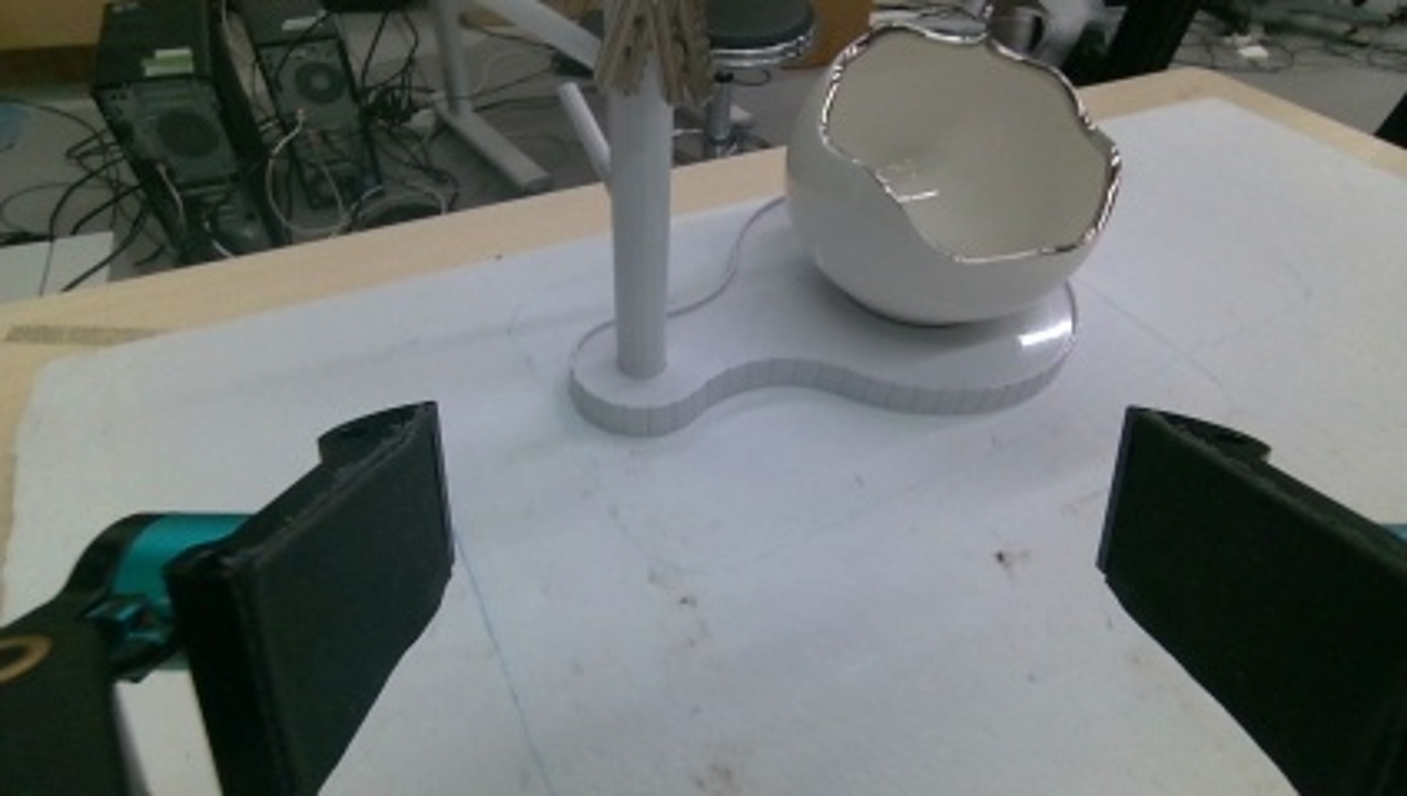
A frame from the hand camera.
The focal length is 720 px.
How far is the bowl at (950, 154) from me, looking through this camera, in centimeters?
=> 35 cm.
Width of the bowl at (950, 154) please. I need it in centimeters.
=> 12 cm.
